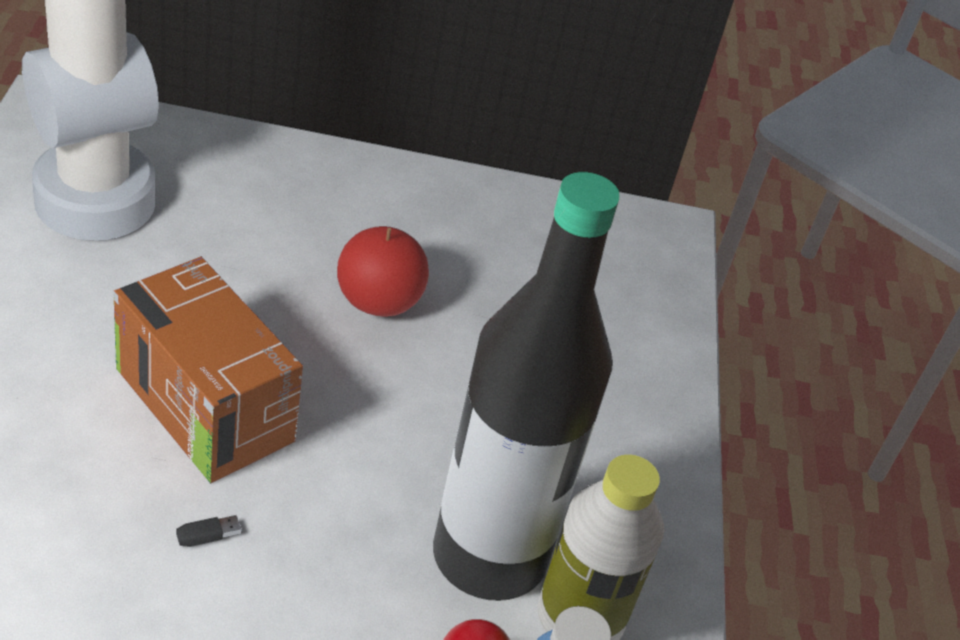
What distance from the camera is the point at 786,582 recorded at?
6.735 ft

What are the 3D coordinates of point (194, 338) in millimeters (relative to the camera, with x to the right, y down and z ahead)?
(-182, 12, 879)

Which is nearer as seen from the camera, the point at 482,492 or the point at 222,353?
the point at 482,492

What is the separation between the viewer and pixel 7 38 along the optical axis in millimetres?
2704

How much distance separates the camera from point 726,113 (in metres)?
2.918

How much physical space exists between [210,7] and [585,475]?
28.85 inches

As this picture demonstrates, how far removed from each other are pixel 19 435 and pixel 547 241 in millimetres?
402

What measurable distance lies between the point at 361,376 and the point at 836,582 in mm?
1298

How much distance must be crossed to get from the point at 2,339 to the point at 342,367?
0.235 m

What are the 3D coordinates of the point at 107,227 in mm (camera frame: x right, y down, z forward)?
(-277, -69, 1028)

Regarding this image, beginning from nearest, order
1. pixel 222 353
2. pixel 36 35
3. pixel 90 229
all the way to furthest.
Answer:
pixel 222 353, pixel 90 229, pixel 36 35

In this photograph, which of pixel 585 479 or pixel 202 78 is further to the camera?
pixel 202 78

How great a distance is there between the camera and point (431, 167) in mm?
1166

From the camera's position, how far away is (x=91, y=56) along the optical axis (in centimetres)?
94.4

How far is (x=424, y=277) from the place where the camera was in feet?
3.302

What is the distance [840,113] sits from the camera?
213.9cm

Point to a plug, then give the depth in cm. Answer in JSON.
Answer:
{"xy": [207, 530], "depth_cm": 85.6}

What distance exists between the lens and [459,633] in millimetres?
796
